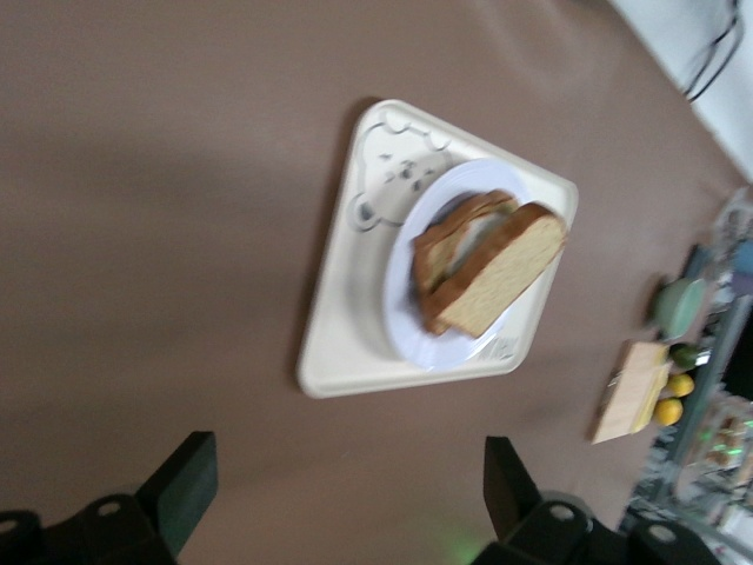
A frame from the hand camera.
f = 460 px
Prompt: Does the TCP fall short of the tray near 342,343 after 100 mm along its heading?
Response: Yes

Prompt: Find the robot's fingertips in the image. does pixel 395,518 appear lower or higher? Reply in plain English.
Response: In the image, pixel 395,518 appears lower than the robot's fingertips.

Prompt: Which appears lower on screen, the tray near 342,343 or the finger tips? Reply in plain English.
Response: In the frame, the finger tips appear lower than the tray near 342,343.

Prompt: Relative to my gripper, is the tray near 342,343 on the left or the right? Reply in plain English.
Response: Compared with the jaws, the tray near 342,343 is off to the left.

